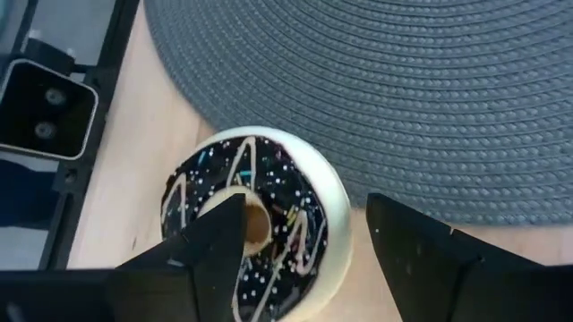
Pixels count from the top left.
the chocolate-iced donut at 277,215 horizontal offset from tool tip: Left: 1.3cm
